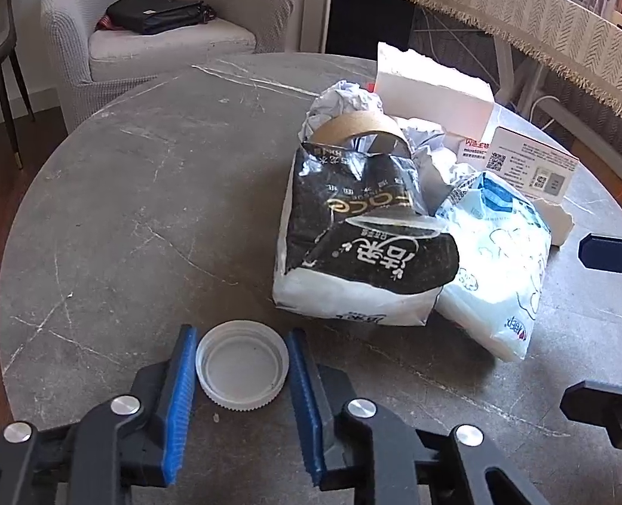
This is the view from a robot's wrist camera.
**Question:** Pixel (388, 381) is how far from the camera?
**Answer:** It's roughly 130 mm from the lens.

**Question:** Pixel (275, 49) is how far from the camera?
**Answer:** It's roughly 976 mm from the lens.

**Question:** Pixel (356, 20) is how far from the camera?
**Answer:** It's roughly 1336 mm from the lens.

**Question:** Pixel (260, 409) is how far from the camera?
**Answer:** It's roughly 115 mm from the lens.

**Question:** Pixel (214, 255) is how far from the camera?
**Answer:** It's roughly 156 mm from the lens.

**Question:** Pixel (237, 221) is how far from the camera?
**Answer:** It's roughly 173 mm from the lens.

